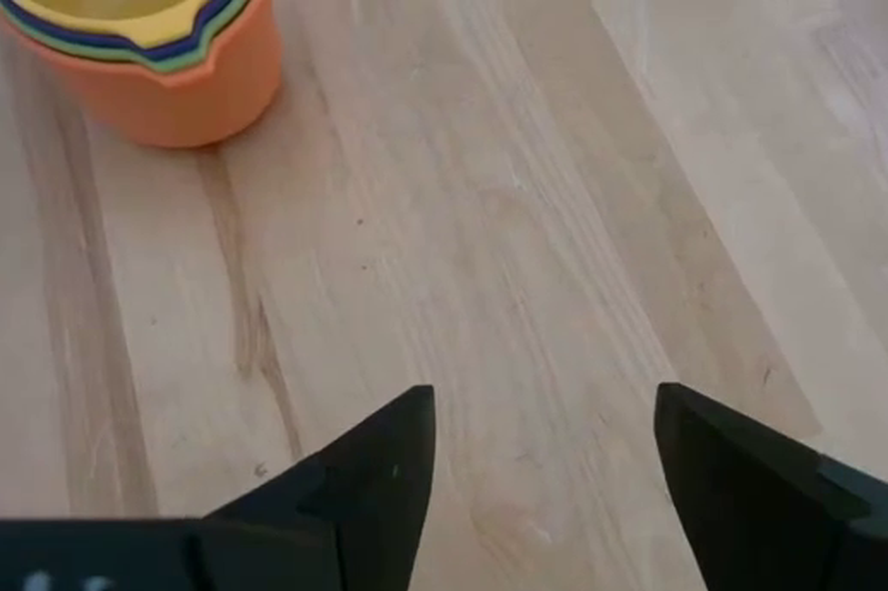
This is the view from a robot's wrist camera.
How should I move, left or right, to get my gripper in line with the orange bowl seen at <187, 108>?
I'd say left.
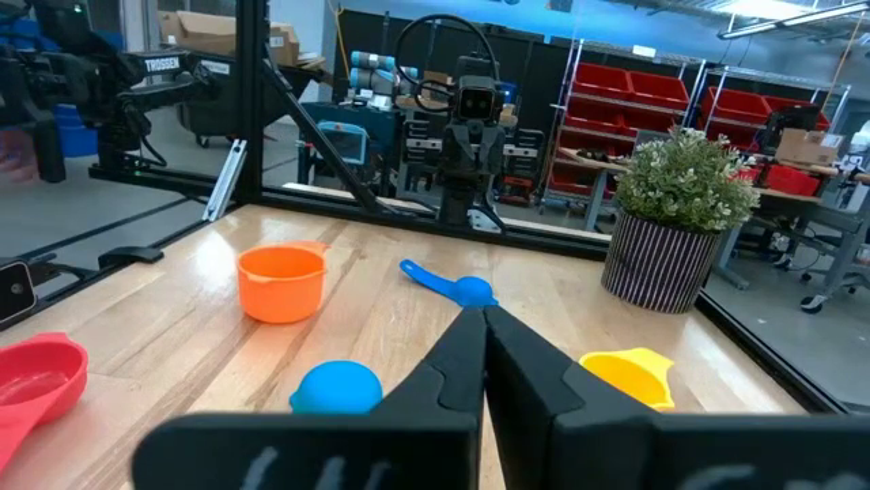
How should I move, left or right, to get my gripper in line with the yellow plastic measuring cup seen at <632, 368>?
I'd say right.
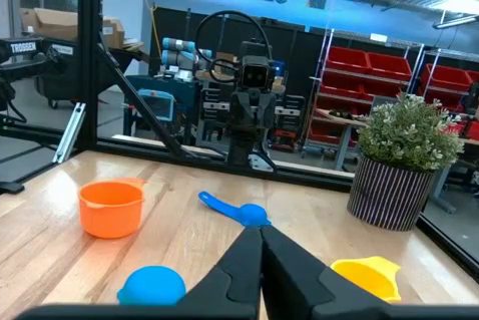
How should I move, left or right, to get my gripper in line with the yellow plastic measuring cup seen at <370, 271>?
I'd say right.
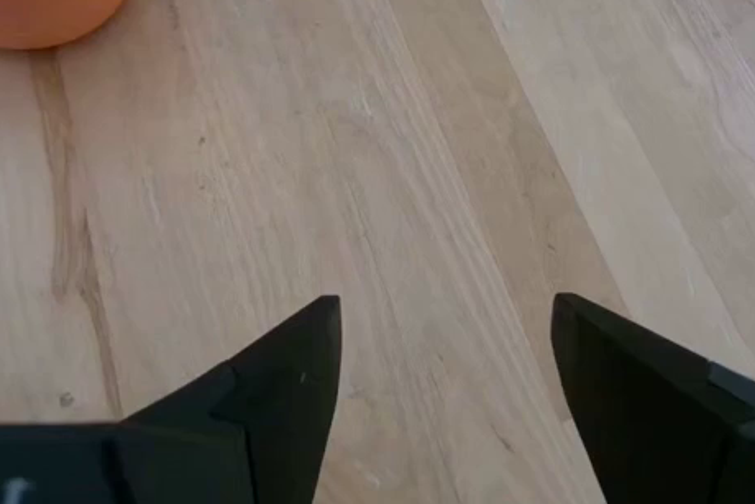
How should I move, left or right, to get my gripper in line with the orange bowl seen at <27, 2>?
I'd say left.
